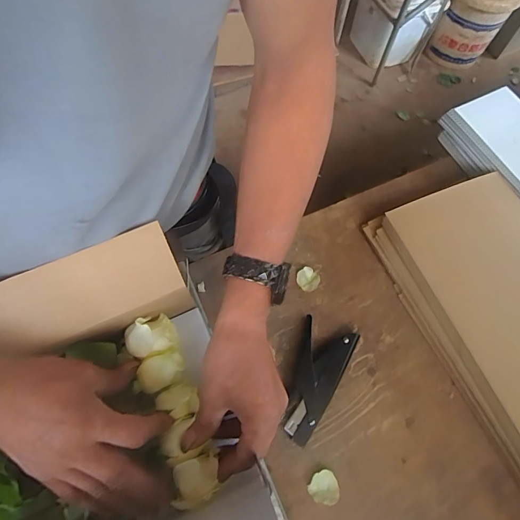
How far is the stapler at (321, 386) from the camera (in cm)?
48.0
